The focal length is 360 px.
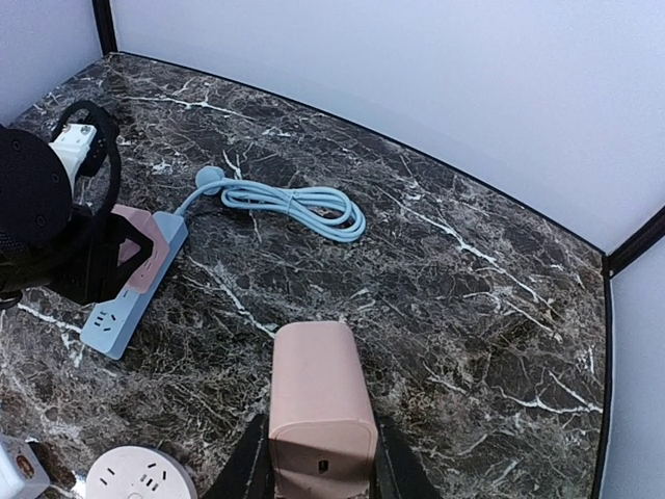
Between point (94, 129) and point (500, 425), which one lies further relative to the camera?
point (500, 425)

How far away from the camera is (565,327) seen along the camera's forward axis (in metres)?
0.413

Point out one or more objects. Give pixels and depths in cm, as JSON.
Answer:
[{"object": "pink plug block", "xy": [316, 385], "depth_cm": 8.6}]

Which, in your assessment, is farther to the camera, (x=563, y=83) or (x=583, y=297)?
(x=583, y=297)

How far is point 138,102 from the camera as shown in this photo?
1.754ft

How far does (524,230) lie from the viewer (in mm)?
501

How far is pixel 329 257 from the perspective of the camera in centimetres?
41.8

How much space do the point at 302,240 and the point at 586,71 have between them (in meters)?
0.458

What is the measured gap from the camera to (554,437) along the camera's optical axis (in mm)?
325

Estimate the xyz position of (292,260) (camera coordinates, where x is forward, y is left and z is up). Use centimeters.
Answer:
(40.8, 3.5, -1.1)

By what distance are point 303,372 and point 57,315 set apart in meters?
0.373

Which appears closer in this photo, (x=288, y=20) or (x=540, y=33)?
(x=540, y=33)

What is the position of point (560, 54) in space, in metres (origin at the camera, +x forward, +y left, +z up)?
(0.358, -0.322, 0.265)

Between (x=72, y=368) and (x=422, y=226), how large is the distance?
0.459 meters

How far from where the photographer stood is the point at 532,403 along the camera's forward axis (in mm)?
347

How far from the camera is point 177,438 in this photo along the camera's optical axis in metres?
0.282

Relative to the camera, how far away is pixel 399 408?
0.331 metres

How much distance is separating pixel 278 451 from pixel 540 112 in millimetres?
550
